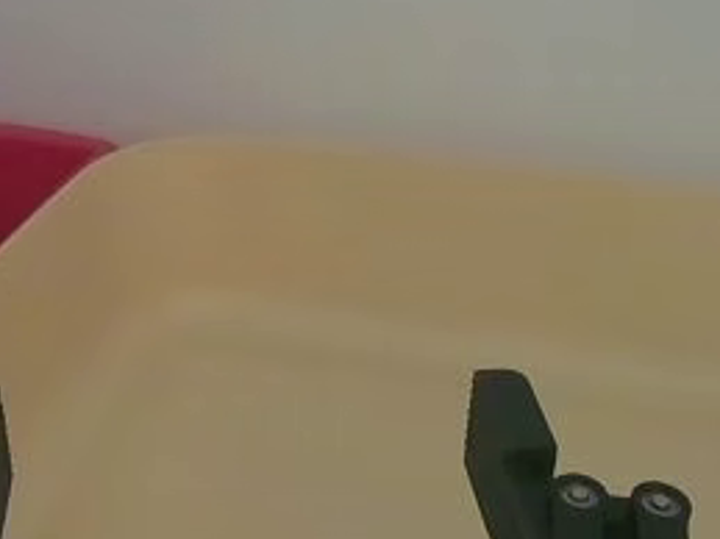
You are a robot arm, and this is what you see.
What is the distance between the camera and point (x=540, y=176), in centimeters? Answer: 41.4 centimeters
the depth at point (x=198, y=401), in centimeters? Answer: 41.2 centimeters
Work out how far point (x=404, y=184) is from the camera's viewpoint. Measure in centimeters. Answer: 42.4 centimeters
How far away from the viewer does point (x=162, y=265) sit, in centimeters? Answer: 44.4 centimeters
